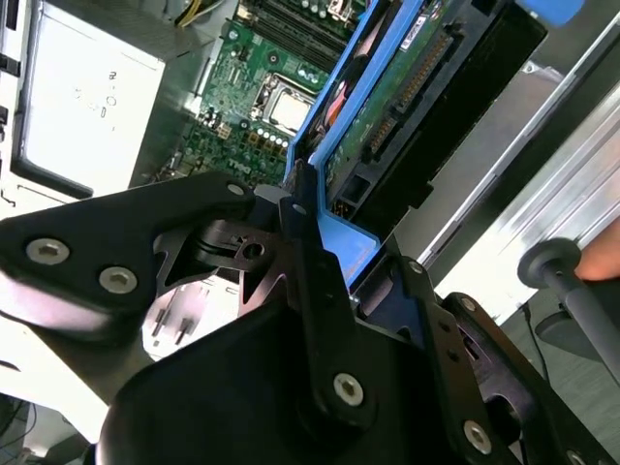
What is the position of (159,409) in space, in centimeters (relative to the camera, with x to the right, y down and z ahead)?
(-2.2, 2.6, 5.5)

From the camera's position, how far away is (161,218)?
8.5 cm

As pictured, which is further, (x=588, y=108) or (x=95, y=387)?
(x=588, y=108)

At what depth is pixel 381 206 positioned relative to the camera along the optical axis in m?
0.138

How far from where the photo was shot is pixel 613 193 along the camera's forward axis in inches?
18.42

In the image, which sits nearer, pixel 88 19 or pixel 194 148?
pixel 88 19

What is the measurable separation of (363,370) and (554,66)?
291 mm

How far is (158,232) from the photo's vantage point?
0.082 m

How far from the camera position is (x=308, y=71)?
380 millimetres

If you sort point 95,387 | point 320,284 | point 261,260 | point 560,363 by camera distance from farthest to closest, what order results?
point 560,363, point 261,260, point 320,284, point 95,387

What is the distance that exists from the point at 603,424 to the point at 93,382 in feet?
9.592

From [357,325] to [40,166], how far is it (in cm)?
29.8

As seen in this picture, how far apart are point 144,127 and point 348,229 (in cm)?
20.2

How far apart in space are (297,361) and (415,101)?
0.300 ft

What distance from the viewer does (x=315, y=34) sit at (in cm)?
35.7

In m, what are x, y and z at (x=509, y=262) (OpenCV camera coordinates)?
(0.275, 0.044, 0.523)

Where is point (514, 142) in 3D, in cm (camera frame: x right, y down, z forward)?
(14.4, -6.1, 26.5)

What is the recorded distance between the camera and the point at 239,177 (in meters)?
0.442

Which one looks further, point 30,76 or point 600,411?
point 600,411

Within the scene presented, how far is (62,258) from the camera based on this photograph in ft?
0.216

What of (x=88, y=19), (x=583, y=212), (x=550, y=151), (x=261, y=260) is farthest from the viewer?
(x=583, y=212)

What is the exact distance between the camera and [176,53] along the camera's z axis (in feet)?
0.898

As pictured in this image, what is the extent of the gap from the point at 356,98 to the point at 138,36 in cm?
20.0
